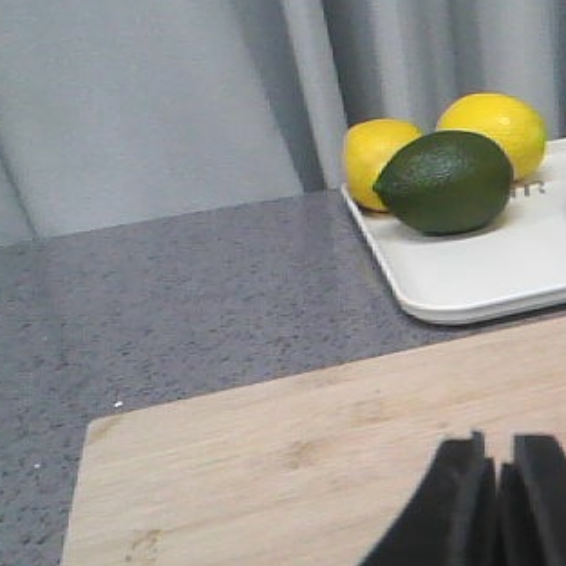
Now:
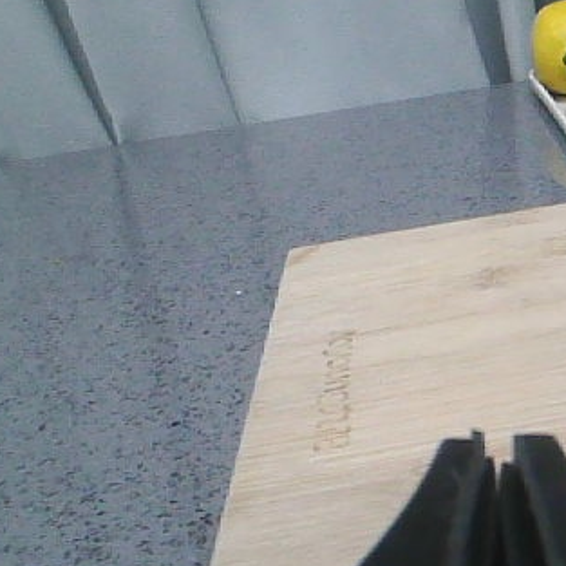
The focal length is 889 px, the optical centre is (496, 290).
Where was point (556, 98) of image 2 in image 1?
[368, 216]
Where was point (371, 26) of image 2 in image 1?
[178, 138]
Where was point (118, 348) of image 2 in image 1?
out of view
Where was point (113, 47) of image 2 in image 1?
out of view
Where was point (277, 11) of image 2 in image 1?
[75, 125]
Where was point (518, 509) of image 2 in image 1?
on the gripper
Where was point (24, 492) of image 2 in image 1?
out of view
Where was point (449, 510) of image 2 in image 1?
on the gripper
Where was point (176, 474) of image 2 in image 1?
out of view
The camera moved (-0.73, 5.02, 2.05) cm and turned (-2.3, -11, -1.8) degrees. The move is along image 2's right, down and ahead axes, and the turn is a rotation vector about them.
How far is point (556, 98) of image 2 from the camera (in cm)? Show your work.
Same point in image 1: (368, 216)
Lens distortion: small
Without the rotation = (368, 216) rotated by (2.3, 11, 1.8) degrees = (542, 179)
Parallax in y = 179 - 98 = 81 px
Pixels from centre = 179 - 290 = -111 px
Depth = (focal length · move down - pixels from centre · move ahead) / parallax = (889 · 5.02 - (-111) · 2.05) / 81 = (4462.78 - (-227.55)) / 81 = 4690.33 / 81 = 57.9 cm
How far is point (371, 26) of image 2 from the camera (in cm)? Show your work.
Same point in image 1: (178, 138)
Lens distortion: small
Without the rotation = (178, 138) rotated by (2.3, 11, 1.8) degrees = (364, 102)
Parallax in y = 102 - 26 = 76 px
Pixels from centre = 102 - 290 = -188 px
Depth = (focal length · move down - pixels from centre · move ahead) / parallax = (889 · 5.02 - (-188) · 2.05) / 76 = (4462.78 - (-385.4)) / 76 = 4848.18 / 76 = 63.8 cm
